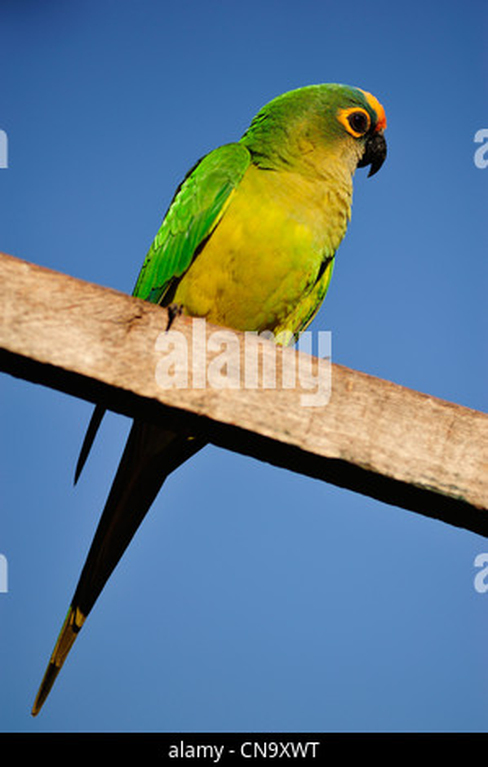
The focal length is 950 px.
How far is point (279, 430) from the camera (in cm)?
20.4
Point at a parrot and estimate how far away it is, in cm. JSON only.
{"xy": [234, 279], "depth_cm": 32.0}
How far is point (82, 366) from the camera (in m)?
0.20
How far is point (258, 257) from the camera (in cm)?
31.9
